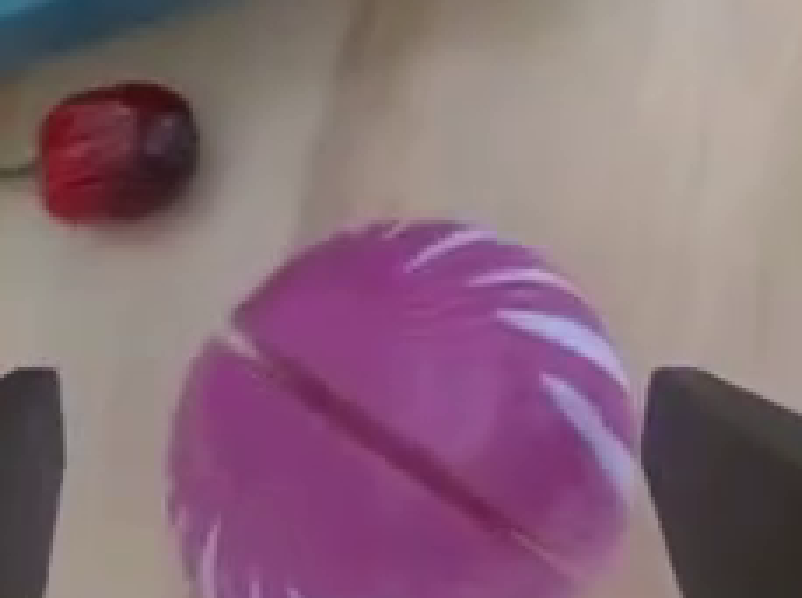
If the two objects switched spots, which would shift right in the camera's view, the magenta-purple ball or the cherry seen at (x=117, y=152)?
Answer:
the cherry
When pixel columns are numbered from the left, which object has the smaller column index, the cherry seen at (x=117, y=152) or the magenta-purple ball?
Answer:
the cherry
